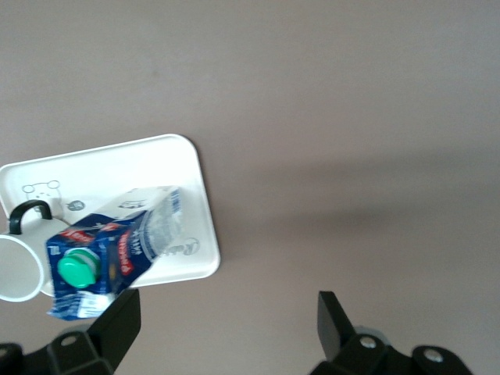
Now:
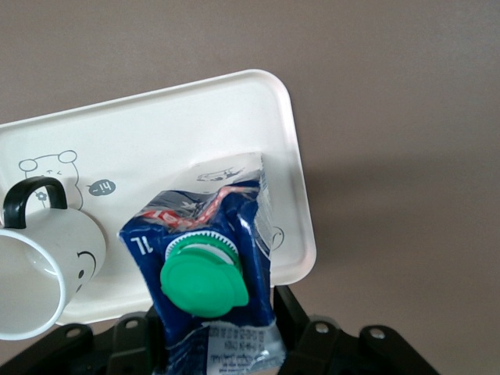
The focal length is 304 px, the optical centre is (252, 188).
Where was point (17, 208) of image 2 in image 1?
[16, 221]
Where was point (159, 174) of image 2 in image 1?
[113, 198]
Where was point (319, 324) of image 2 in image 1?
on the gripper
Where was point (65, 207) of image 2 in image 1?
[50, 218]
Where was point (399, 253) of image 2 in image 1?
[282, 260]
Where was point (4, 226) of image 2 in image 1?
[8, 232]
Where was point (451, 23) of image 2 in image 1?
[309, 103]
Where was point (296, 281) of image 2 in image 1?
[208, 275]
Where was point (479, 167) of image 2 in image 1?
[337, 202]
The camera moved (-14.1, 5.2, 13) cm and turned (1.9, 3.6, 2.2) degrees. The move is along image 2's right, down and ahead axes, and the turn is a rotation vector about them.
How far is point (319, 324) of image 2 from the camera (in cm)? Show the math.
Match in image 1: it moves with the camera, so can't triangulate
Estimated depth ≈ 11.4 cm
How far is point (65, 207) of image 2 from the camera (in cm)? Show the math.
Match in image 1: (50, 218)
Lens distortion: small
Without the rotation = (50, 218) rotated by (-1.9, -3.6, -2.2) degrees = (22, 238)
Disparity in x = 22 − 65 = -43 px
Pixels from centre = 22 − 252 = -230 px
Depth = (focal length × move right − pixels from centre × move ahead) ÷ disparity = (304 × (-14.1) − (-230) × 13) ÷ (-43) = (-4286.4 − (-2990)) ÷ (-43) = -1296.4 ÷ (-43) = 30.1 cm
